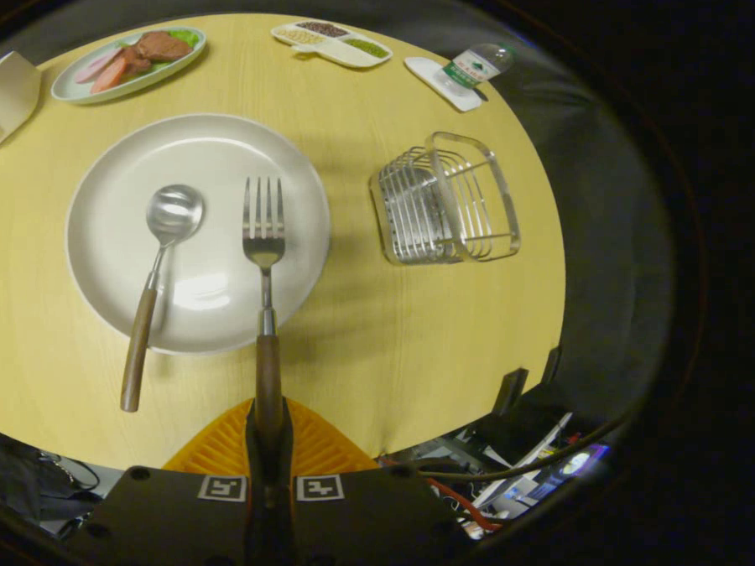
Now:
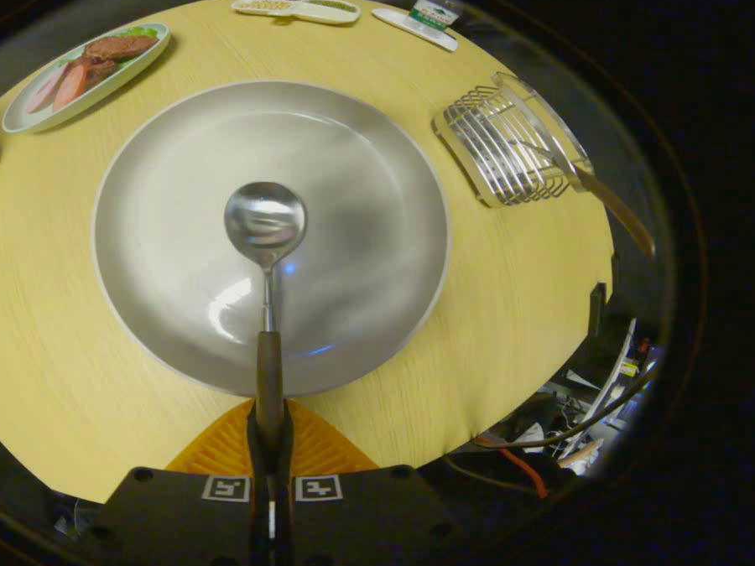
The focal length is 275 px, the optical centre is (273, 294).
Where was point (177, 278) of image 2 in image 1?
[114, 247]
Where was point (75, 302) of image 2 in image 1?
[44, 243]
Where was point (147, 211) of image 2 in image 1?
[115, 194]
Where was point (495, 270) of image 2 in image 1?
[375, 315]
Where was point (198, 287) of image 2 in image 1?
[124, 257]
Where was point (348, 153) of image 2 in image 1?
[273, 189]
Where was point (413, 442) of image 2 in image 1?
hidden
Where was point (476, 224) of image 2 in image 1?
[370, 271]
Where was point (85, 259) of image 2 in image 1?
[63, 214]
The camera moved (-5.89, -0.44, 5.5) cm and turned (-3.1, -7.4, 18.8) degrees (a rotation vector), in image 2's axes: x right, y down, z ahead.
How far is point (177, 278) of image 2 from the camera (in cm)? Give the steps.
Match in image 1: (114, 247)
Lens distortion: too large to triangulate
Estimated depth ≈ 16.7 cm
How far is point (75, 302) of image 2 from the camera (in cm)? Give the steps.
Match in image 1: (44, 243)
Lens distortion: too large to triangulate
Estimated depth ≈ 17.5 cm
